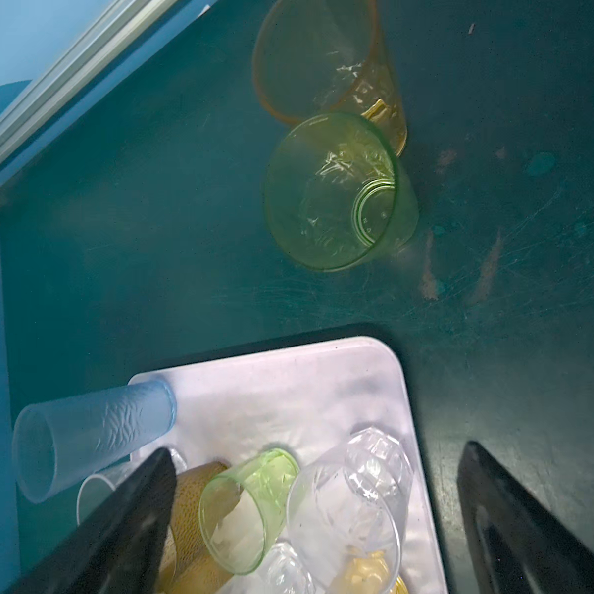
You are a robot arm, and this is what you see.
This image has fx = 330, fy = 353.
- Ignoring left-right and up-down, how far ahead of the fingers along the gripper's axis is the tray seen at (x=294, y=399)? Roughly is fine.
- 19 cm
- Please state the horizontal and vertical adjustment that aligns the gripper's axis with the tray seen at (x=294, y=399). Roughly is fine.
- 1 cm to the left; 18 cm down
